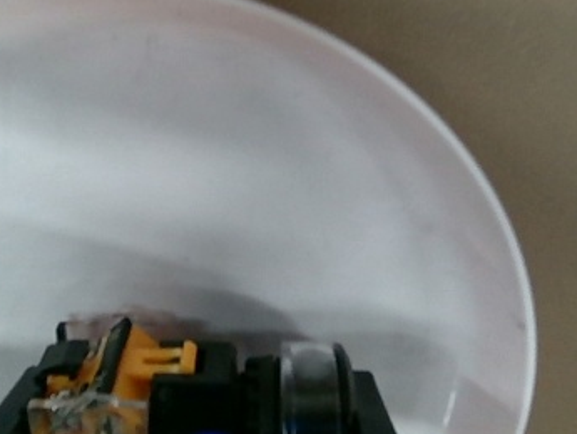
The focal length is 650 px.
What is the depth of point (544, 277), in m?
0.152
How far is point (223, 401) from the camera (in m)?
0.127
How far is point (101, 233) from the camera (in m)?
0.140
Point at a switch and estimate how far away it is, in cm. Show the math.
Pixel: (116, 429)
Endpoints: (31, 427), (390, 422)
Size in pixels = sqrt((390 - 31)^2 + (427 - 422)^2) = 359 px
Physical size: about 7.1 cm
Distance from the camera = focal length * physical size / size in pixels = 650 * 7.1 / 359 = 12.9 cm
